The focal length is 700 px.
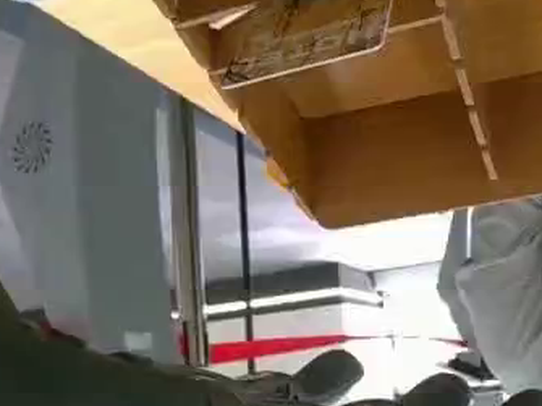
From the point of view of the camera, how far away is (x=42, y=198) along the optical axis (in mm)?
1303

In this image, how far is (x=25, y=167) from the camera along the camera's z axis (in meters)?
1.336

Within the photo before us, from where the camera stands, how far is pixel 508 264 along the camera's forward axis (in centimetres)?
79.0

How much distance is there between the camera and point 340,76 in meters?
0.346

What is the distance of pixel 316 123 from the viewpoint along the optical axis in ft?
1.223

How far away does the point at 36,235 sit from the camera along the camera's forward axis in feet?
4.278

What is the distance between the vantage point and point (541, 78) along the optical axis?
1.069 feet
